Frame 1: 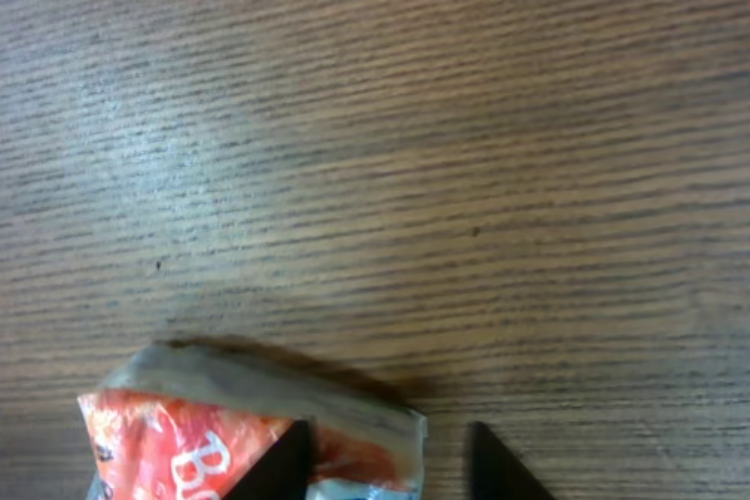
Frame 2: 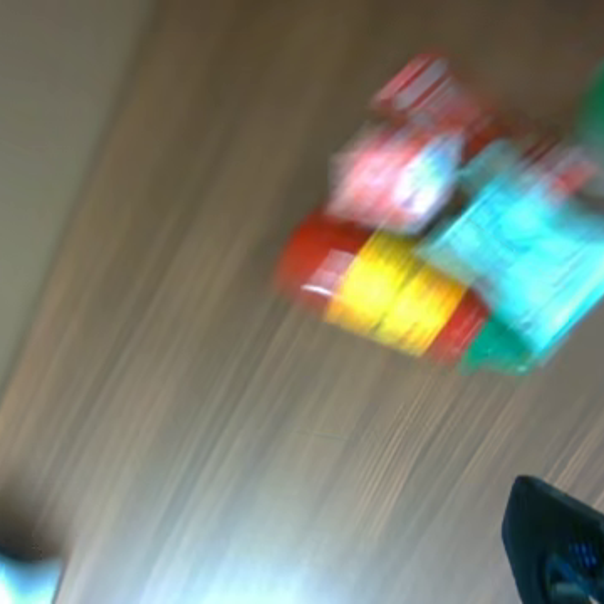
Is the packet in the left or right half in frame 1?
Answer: Left.
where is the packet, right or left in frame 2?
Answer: Right.
